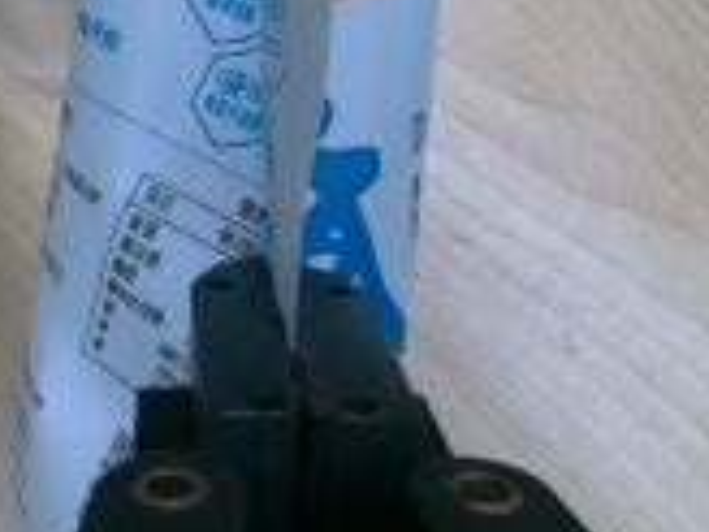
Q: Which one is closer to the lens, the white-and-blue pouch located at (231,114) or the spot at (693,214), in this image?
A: The white-and-blue pouch located at (231,114).
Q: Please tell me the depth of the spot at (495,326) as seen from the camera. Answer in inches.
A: Approximately 10 inches.
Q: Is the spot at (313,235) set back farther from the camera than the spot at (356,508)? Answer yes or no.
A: Yes.
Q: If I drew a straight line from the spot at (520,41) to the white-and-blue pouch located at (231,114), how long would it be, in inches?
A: Approximately 6 inches.
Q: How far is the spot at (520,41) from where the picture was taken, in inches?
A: Approximately 11 inches.
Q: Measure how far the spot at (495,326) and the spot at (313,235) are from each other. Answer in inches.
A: Approximately 6 inches.
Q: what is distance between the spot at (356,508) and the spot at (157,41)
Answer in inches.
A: Approximately 3 inches.
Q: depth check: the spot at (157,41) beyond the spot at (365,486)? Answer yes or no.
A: Yes.
